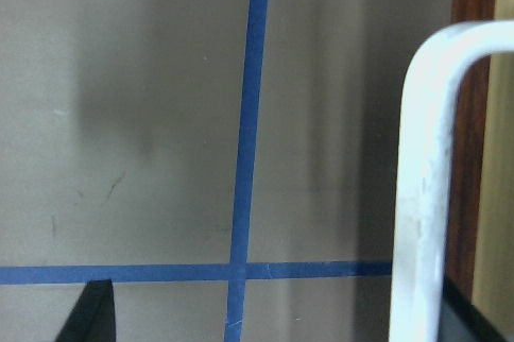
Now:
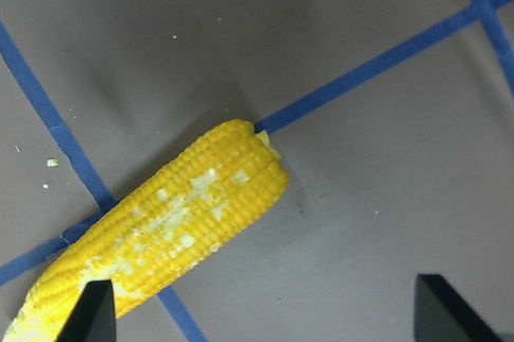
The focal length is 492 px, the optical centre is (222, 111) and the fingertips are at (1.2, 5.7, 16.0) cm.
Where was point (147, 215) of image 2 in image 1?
out of view
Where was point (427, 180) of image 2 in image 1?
out of view
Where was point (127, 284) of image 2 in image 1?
out of view
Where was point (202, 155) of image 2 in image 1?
out of view
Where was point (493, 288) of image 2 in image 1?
out of view
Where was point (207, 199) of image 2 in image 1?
out of view
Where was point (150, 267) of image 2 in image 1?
out of view
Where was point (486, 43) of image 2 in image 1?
[224, 303]
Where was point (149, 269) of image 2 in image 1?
out of view
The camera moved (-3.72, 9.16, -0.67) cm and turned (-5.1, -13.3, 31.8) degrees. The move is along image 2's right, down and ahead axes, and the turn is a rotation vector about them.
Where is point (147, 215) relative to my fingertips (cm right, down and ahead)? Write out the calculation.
Same point in image 1: out of view, so can't triangulate
Estimated depth ≈ 24.3 cm
Right of the camera = (x - centre x) · depth / focal length = (147 - 222) · 24.3 / 492 = -3.7 cm
Down from the camera = (y - centre y) · depth / focal length = (215 - 111) · 24.3 / 492 = 5.1 cm
From the fingertips = (right, down, depth) - fingertips = (-3.7, 5.1, 24.3) - (1.2, 5.7, 16.0) = (-4.9, -0.6, 8.3) cm
If I closed now, would that point be between the fingertips? no
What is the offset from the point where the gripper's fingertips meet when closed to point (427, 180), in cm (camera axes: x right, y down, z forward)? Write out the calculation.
Same point in image 1: out of view, so can't triangulate
Estimated depth ≈ 29.5 cm
Right of the camera = (x - centre x) · depth / focal length = (427 - 222) · 29.5 / 492 = 12.3 cm
Down from the camera = (y - centre y) · depth / focal length = (180 - 111) · 29.5 / 492 = 4.1 cm
From the fingertips = (right, down, depth) - fingertips = (12.3, 4.1, 29.5) - (1.2, 5.7, 16.0) = (11.1, -1.6, 13.5) cm
If I closed now, would that point be between the fingertips? no
